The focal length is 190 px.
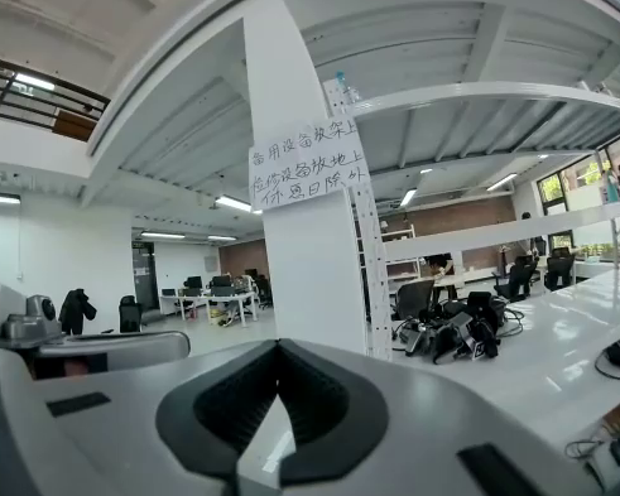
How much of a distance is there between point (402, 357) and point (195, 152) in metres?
2.57

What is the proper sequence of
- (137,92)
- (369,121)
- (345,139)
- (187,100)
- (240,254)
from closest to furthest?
(345,139) < (369,121) < (137,92) < (187,100) < (240,254)

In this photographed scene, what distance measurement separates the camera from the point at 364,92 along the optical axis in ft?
4.82

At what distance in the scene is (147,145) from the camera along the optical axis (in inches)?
56.46

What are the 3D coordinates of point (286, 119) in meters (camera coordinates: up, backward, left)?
(0.348, -0.450, 0.055)

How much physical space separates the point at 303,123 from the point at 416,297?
2138 millimetres

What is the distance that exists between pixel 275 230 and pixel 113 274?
3627 mm

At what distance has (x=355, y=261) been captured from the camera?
0.40 m

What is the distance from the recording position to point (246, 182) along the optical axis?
9.635ft

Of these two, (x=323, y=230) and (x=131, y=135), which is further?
(x=131, y=135)

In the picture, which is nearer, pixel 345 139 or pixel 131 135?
pixel 345 139

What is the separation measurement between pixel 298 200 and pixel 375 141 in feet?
1.67

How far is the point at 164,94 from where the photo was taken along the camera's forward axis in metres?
0.80

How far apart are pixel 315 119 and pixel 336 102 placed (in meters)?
0.16

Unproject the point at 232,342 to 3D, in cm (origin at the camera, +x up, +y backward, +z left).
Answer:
(-181.2, -318.3, 140.8)

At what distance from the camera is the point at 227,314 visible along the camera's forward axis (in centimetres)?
442.1

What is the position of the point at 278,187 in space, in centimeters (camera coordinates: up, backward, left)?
(14.5, -43.5, 7.3)

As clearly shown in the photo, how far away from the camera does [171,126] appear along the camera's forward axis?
4.380 feet

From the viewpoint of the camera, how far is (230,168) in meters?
2.40

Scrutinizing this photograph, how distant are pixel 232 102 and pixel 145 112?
740 millimetres

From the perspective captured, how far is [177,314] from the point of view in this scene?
467.5 centimetres

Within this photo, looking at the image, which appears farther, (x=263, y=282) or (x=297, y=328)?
(x=263, y=282)

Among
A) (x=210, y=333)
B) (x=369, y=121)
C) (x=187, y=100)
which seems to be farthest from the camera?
(x=210, y=333)
